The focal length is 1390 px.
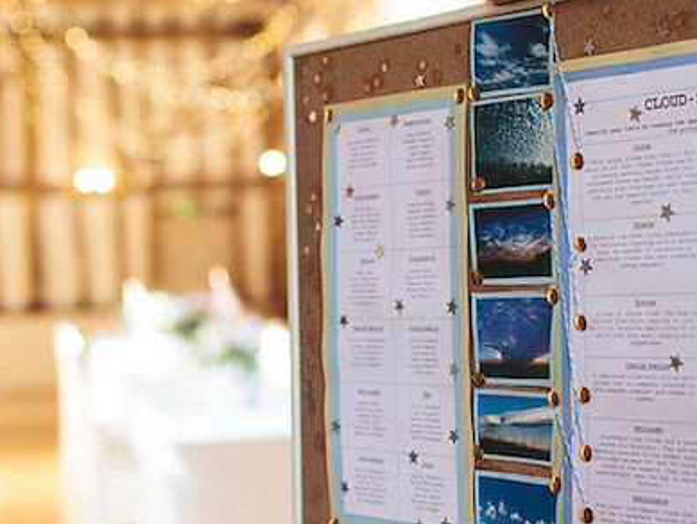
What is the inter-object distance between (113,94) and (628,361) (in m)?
15.7

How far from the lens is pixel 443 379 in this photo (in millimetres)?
1750

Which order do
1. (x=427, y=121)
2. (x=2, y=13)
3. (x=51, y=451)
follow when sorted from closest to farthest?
(x=427, y=121) < (x=51, y=451) < (x=2, y=13)

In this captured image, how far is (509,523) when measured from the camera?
1.66 metres

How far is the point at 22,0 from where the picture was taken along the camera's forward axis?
15646 mm

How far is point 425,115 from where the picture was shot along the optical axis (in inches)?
69.7

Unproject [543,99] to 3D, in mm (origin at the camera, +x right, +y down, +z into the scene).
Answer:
(229, -190, 1632)

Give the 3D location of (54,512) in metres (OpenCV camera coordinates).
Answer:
(-1.67, 1.43, 7.95)

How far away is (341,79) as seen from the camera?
6.24ft

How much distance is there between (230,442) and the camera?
4352mm

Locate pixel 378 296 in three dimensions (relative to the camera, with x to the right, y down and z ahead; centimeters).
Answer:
(4, 5, 183)

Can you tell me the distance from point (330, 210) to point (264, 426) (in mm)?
2814

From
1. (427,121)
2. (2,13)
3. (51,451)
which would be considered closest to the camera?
(427,121)

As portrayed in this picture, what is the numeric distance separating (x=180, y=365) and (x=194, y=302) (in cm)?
378

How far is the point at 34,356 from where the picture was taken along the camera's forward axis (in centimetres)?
1601

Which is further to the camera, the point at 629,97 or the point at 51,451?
the point at 51,451

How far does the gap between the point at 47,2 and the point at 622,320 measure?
1511cm

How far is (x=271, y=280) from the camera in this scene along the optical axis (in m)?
16.9

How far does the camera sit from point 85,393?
5.40 m

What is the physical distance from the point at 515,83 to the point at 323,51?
0.36 m

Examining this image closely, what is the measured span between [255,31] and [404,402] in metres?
15.8

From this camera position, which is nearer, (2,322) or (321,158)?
(321,158)
